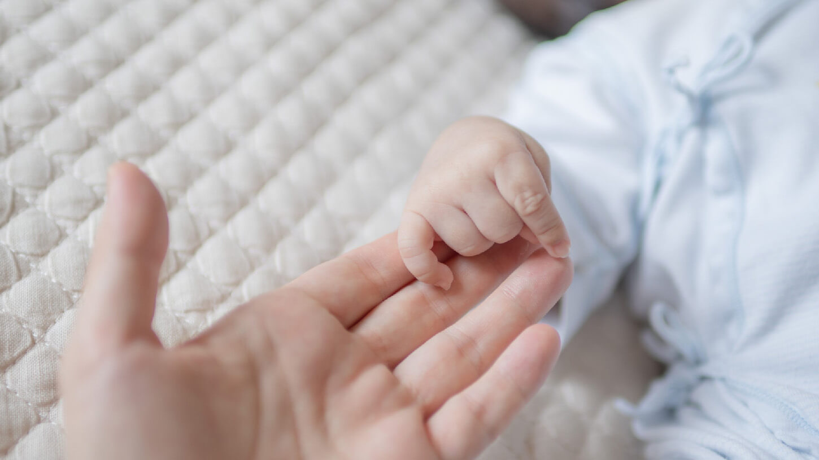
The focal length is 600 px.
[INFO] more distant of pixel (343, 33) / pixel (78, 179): Pixel (343, 33)
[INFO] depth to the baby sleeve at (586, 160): 21.8 cm
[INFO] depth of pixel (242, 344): 14.0 cm
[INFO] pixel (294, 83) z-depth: 22.7 cm
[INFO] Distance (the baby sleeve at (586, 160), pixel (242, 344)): 13.8 cm
